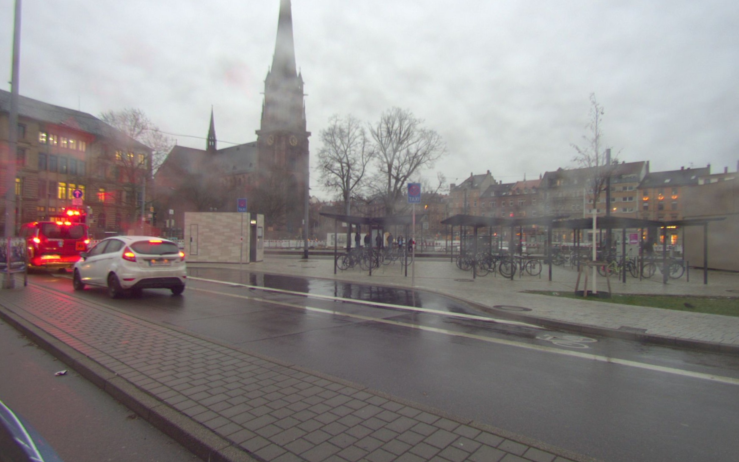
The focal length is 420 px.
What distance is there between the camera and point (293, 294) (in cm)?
1169

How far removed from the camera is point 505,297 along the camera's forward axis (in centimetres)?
1129

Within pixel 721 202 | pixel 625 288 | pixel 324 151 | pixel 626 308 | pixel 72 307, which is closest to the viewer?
pixel 72 307

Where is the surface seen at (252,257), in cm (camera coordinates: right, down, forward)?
(-685, 148, 2449)

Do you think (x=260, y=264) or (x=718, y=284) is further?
(x=260, y=264)

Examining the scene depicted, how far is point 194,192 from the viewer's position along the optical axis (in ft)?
246

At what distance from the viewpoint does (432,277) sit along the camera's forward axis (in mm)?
18216

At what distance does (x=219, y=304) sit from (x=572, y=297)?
17.8 meters

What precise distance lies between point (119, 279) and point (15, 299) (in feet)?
6.95

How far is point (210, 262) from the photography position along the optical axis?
23.2m

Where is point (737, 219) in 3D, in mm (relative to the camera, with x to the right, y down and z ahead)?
(18255, -552, 21383)

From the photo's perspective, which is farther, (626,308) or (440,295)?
(440,295)

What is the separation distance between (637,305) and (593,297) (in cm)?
138

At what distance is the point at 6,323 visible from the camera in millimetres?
6840

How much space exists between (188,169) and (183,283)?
71.1 metres

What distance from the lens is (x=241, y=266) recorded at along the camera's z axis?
2306cm

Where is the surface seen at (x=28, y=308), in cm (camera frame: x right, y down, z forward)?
(-628, 139, 765)

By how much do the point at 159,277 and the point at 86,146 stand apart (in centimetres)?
6775

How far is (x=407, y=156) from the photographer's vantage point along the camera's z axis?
7005cm

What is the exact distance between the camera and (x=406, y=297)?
21.7 m

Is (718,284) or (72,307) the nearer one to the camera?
(72,307)

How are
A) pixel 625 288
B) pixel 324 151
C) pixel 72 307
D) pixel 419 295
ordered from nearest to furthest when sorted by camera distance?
1. pixel 72 307
2. pixel 419 295
3. pixel 625 288
4. pixel 324 151

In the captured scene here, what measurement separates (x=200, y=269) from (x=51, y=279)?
19.8 ft
